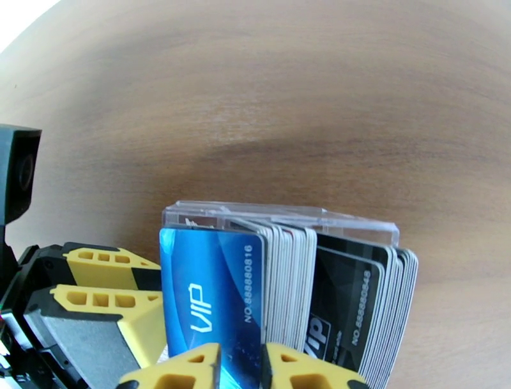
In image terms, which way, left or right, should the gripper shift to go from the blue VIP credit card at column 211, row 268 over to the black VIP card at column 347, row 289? right
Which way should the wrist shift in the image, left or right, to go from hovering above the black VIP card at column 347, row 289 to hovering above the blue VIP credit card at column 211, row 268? left
